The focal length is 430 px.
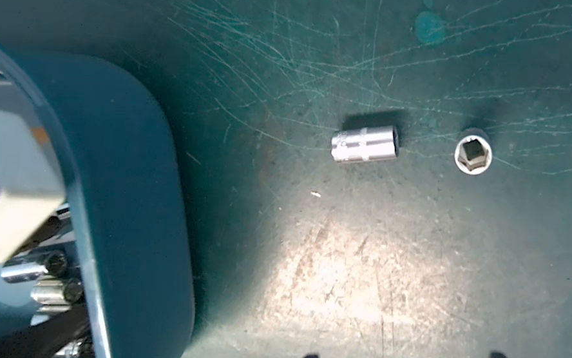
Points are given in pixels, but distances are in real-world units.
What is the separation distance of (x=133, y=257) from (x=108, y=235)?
0.052 feet

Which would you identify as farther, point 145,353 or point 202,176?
point 202,176

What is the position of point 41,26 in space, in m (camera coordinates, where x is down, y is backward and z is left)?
(-0.066, -0.228, 0.108)

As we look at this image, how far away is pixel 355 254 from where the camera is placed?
7.58 inches

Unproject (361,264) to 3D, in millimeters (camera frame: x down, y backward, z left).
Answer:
(35, -192, -35)

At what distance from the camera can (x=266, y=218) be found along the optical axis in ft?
0.67

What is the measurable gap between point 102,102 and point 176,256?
0.216ft

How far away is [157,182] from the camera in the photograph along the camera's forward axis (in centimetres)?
19.0

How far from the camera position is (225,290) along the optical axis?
221 millimetres

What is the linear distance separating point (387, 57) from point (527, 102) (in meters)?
0.06

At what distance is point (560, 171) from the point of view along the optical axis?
15.2 cm

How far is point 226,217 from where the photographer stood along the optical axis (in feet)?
0.70

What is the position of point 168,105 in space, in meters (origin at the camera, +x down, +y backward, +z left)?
(-0.032, -0.212, 0.050)

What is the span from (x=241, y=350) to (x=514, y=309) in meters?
0.13

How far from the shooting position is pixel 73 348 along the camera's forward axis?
0.820ft

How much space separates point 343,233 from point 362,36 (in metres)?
0.08

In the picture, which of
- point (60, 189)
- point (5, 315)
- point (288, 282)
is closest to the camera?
point (60, 189)

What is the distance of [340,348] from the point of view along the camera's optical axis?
0.20m

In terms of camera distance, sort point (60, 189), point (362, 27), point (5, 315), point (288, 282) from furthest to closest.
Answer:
point (5, 315) → point (288, 282) → point (362, 27) → point (60, 189)

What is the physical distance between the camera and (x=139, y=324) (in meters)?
0.17

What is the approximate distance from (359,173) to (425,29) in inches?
2.44

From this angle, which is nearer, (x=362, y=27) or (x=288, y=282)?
(x=362, y=27)

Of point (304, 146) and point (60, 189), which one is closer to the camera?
point (60, 189)
